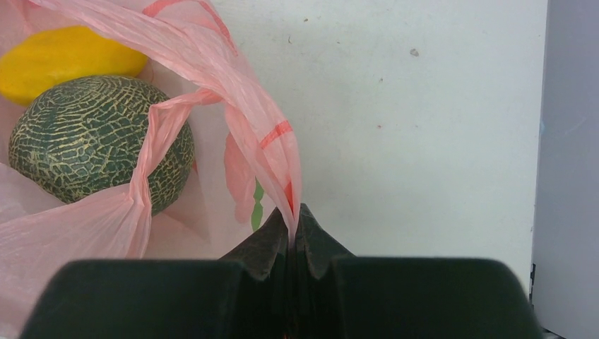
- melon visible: yes
